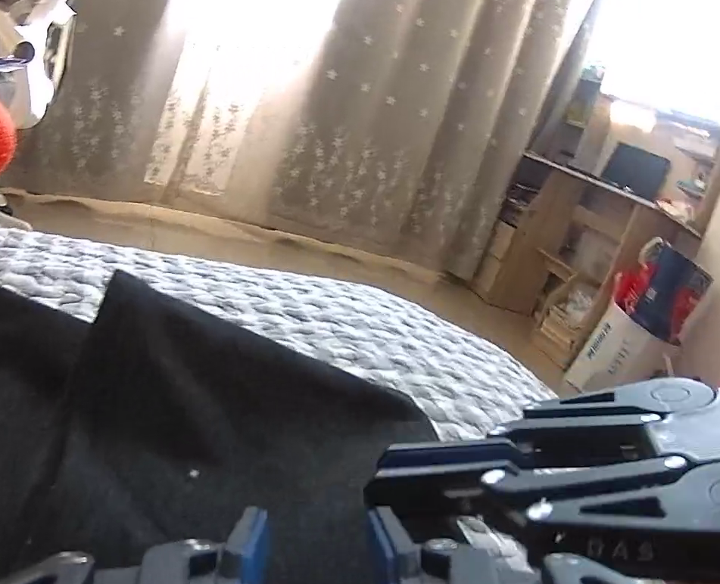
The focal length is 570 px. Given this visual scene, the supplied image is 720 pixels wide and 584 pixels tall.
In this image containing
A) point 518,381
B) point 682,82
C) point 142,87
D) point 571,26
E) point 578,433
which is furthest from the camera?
point 571,26

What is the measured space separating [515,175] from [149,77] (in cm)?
163.9

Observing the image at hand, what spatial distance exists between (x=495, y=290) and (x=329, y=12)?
4.660 feet

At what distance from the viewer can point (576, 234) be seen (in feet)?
8.471

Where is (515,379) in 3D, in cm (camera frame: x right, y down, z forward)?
(16.3, 8.7, 57.0)

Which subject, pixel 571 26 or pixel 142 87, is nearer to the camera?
pixel 142 87

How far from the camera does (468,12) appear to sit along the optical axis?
2.166 m

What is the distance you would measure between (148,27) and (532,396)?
1875 mm

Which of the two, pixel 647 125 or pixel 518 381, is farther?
pixel 647 125

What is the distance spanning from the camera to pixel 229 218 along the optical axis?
86.98 inches

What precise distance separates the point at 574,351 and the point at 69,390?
2.045 meters

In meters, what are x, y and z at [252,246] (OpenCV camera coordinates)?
(-0.409, -0.178, 2.153)

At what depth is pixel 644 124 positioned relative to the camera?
2.340 metres

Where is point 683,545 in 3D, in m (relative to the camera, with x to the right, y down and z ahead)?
(0.088, 0.062, 0.121)

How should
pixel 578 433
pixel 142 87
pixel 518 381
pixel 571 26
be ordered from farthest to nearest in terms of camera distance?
pixel 571 26 → pixel 142 87 → pixel 518 381 → pixel 578 433

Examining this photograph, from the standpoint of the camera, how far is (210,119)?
6.630ft

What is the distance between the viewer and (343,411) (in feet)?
0.973

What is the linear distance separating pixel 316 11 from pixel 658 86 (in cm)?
153.6

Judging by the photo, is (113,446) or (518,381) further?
(518,381)

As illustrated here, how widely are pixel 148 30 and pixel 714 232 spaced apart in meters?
2.188

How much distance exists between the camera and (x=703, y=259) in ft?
6.186

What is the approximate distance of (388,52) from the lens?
83.42 inches

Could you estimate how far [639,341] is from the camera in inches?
68.84
